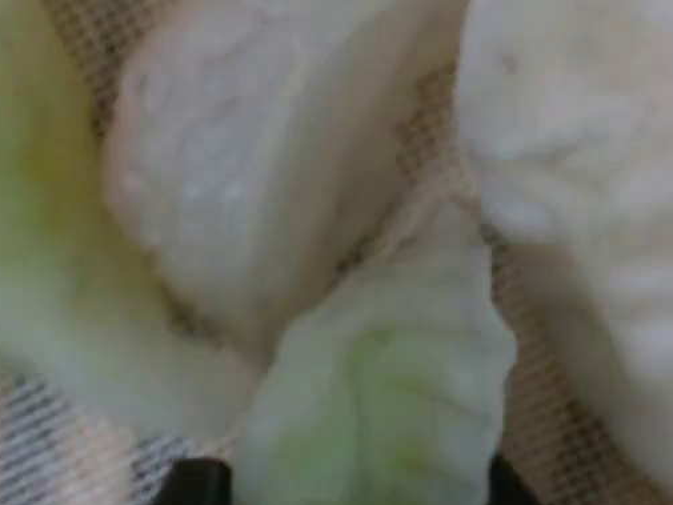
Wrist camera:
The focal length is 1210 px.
Q: Using depth, how far is the green dumpling at (368, 455) from the surface at (209, 295)?
A: 2.4 centimetres
Q: Could you tell me how far apart the surface at (120, 281) and the surface at (205, 149) really are?
A: 1.5 centimetres
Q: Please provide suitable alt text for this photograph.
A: A blurred close-up of several pale, soft-looking pieces, some tinged with green, resting on a woven surface.
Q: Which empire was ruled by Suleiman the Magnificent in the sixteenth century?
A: Suleiman the Magnificent ruled the Ottoman Empire.
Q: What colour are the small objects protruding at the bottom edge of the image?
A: Black or very dark
Q: Not the pixel distance, the real one: how far is the surface at (407, 385) from the surface at (465, 5)?
A: 4.0 centimetres
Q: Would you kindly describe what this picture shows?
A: The picture shows a close view of several smooth, dumpling-like pieces in white and pale green on a mesh-like fabric, with small dark objects at the bottom edge that are probably the tips of a gripper.
